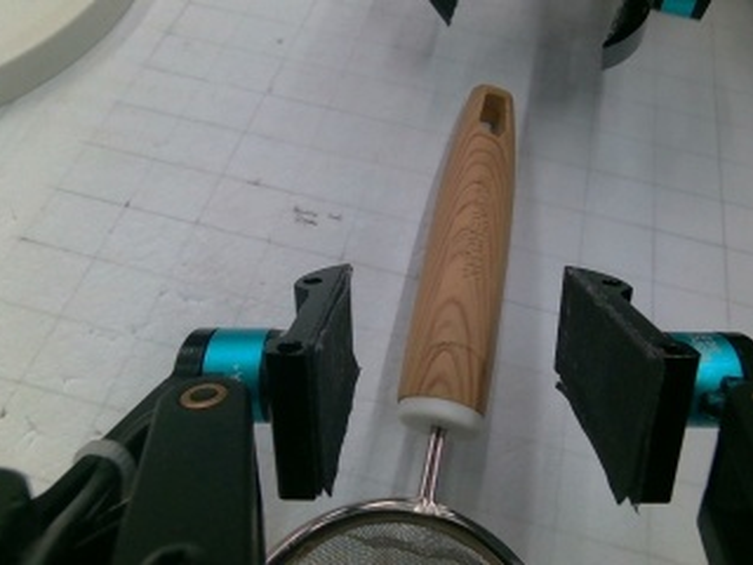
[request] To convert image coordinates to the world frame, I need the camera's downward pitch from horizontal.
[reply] 63°.
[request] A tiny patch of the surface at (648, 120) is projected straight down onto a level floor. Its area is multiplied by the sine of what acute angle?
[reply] 90°.
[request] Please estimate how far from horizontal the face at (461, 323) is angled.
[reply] 6°.
